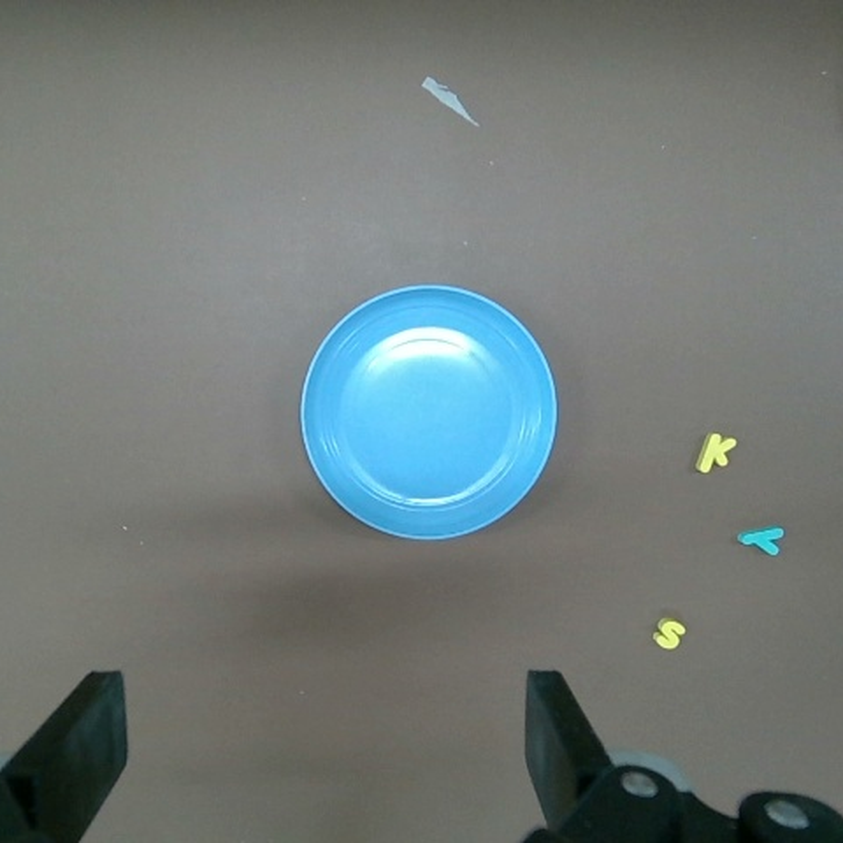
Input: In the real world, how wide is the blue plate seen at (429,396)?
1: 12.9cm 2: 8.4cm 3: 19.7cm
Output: 3: 19.7cm
